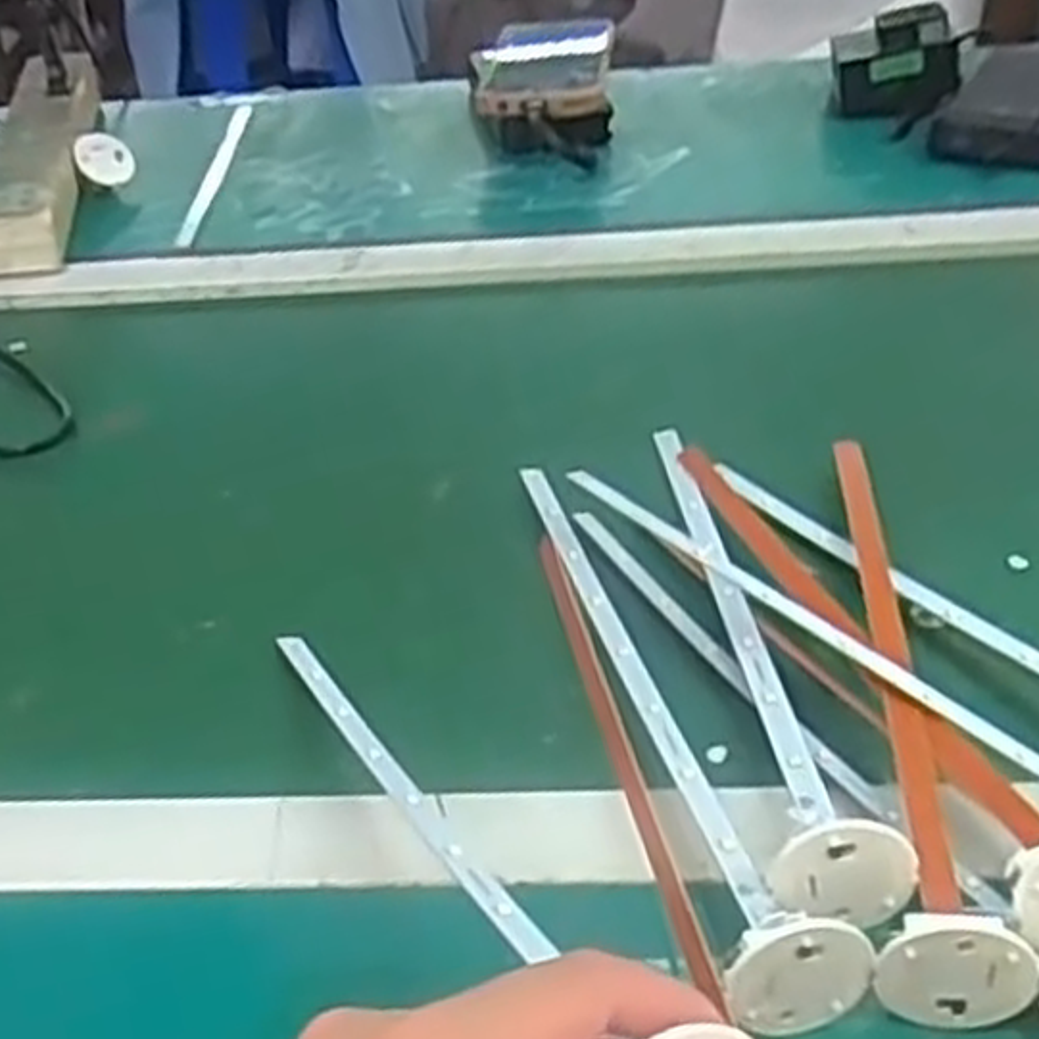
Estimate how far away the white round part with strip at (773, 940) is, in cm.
46.6
